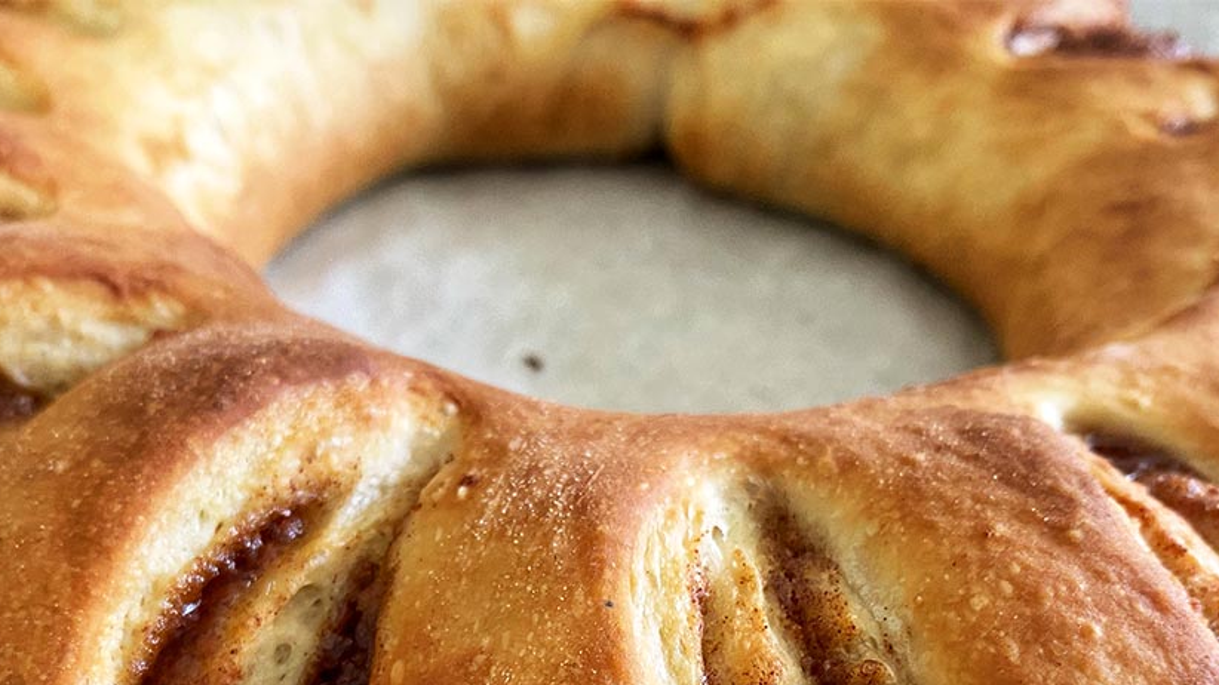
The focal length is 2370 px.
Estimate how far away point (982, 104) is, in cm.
32.7
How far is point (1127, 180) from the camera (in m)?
0.308
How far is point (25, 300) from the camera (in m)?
0.250
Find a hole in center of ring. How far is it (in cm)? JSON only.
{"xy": [623, 292], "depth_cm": 33.5}
